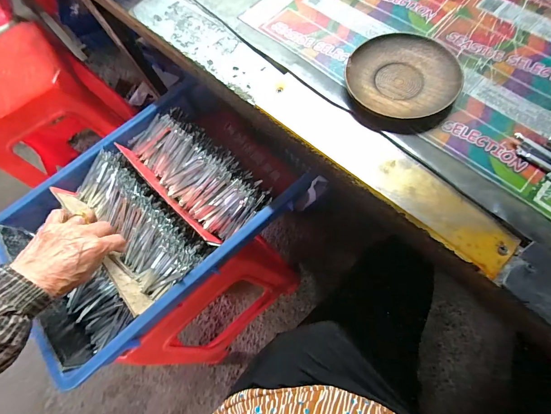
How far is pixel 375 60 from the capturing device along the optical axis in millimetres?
318

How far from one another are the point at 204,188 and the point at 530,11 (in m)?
0.455

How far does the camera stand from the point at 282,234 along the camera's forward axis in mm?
904

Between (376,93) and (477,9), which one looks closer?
(376,93)

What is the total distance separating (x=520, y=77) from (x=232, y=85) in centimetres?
31.6

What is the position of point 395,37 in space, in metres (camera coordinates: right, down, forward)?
(0.137, -0.193, 0.319)

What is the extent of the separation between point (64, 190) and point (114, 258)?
0.156m

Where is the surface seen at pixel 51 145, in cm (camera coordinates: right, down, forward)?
(-75.1, -20.7, 95.6)

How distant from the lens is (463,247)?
0.789 ft

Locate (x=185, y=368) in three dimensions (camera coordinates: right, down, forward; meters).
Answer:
(-0.265, 0.478, 0.834)

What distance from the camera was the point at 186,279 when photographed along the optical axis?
1.172ft

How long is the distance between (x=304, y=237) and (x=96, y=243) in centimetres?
63.2

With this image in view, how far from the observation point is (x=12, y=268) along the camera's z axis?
0.935 ft

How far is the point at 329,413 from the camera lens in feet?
0.953

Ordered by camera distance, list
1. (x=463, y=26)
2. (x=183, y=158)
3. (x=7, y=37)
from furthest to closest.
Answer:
1. (x=7, y=37)
2. (x=183, y=158)
3. (x=463, y=26)

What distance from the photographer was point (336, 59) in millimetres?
334

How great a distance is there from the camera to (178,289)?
0.360 meters

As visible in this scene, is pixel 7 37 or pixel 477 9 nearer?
pixel 477 9

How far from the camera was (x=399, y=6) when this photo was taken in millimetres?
350

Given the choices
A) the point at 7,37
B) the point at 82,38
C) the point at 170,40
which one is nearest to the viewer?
the point at 170,40

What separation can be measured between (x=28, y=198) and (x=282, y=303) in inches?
25.75

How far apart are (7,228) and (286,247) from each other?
648mm

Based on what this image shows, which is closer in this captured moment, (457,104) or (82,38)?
(457,104)
